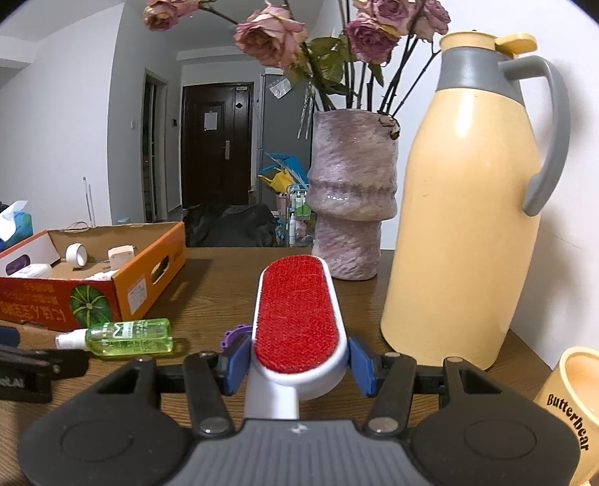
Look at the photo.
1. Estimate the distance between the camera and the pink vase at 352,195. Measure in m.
About 0.367 m.
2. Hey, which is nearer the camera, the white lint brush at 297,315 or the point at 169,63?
The white lint brush at 297,315.
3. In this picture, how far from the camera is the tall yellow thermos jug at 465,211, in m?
About 0.189 m.
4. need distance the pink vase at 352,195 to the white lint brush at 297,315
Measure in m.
About 0.249 m.
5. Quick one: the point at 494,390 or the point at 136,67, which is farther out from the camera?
The point at 136,67.
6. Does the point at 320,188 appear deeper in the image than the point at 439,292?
Yes.
